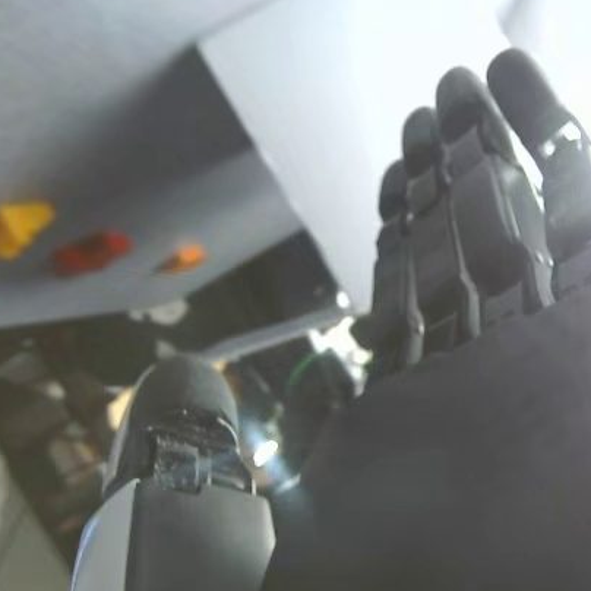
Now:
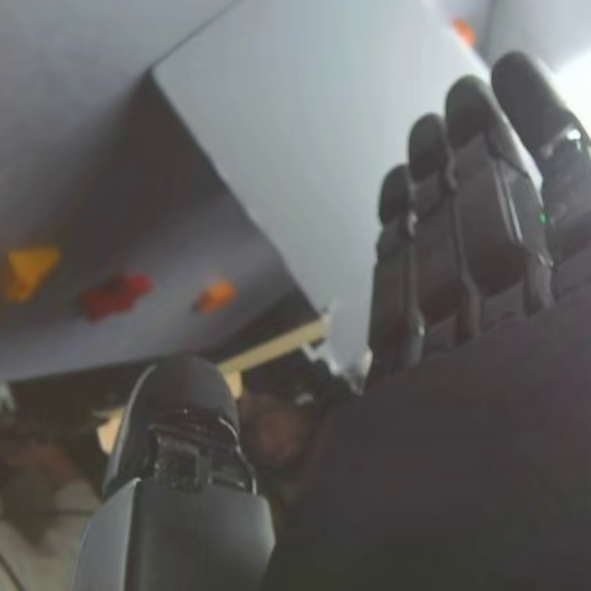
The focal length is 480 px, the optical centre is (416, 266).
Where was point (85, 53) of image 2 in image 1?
[137, 17]
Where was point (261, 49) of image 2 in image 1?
[317, 36]
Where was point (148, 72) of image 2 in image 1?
[193, 43]
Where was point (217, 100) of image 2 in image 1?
[266, 83]
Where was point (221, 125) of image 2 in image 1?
[269, 110]
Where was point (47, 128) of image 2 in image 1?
[77, 87]
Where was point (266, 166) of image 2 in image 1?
[314, 159]
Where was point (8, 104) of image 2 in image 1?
[44, 60]
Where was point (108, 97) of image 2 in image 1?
[146, 62]
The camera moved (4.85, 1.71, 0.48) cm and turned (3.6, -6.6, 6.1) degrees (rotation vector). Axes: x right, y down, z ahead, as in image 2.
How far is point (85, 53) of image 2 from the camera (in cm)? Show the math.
In image 1: (137, 17)
Lens distortion: small
With the camera's turn undone = (137, 17) rotated by (-3.6, 6.6, -6.1) degrees = (192, 92)
Shift in x = 192 - 85 = 107 px
Pixels from centre = 192 - 416 = -224 px
Depth = (focal length * move right - pixels from centre * move ahead) / shift = (480 * 4.85 - (-224) * 0.48) / 107 = (2328 - (-107.52)) / 107 = 2435.52 / 107 = 22.8 cm
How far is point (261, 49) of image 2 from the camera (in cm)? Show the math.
In image 1: (317, 36)
Lens distortion: small
With the camera's turn undone = (317, 36) rotated by (-3.6, 6.6, -6.1) degrees = (354, 84)
Shift in x = 354 - 261 = 93 px
Pixels from centre = 354 - 416 = -62 px
Depth = (focal length * move right - pixels from centre * move ahead) / shift = (480 * 4.85 - (-62) * 0.48) / 93 = (2328 - (-29.76)) / 93 = 2357.76 / 93 = 25.4 cm
